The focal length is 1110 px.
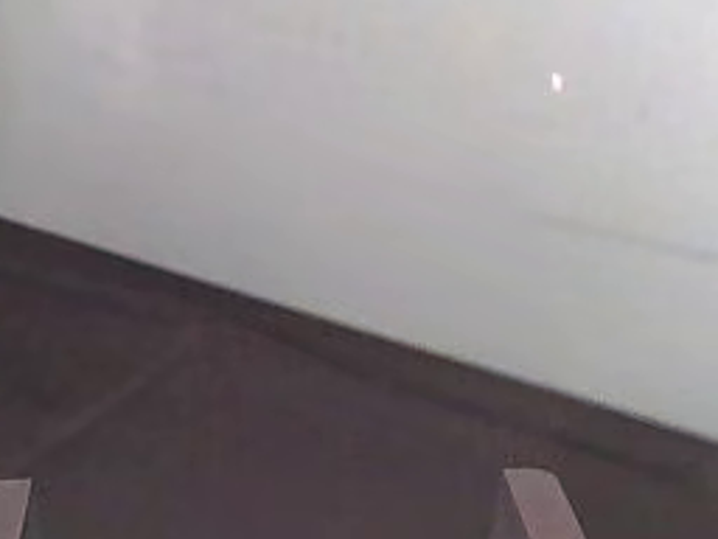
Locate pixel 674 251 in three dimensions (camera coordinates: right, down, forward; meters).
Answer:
(0.183, -0.011, 0.685)

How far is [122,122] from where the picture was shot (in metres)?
0.89

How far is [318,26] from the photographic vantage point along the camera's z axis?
75.7 cm

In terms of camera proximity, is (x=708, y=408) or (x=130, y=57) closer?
(x=708, y=408)

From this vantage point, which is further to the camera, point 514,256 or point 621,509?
point 514,256

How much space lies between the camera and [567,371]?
753mm

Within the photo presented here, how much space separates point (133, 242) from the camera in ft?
3.06

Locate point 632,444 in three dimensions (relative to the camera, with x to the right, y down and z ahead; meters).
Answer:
(0.097, 0.064, 0.419)

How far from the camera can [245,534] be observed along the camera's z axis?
36.3cm

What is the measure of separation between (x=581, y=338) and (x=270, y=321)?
0.30 meters

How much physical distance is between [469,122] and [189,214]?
10.52 inches

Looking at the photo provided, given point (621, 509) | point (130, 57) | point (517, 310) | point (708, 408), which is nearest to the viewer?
point (621, 509)

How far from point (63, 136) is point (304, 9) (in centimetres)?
28.5

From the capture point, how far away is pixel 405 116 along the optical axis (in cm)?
74.8

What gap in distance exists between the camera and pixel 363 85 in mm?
754

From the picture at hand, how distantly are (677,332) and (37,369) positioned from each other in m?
0.41

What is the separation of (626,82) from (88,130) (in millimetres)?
454

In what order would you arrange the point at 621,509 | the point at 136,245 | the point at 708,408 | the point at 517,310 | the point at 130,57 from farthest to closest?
the point at 136,245, the point at 130,57, the point at 517,310, the point at 708,408, the point at 621,509

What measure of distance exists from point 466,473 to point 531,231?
351mm

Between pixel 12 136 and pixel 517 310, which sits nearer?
pixel 517 310

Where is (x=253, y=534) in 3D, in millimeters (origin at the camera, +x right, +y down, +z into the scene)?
(-35, 87, 363)

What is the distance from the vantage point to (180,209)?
0.89m

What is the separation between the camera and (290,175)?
816 mm
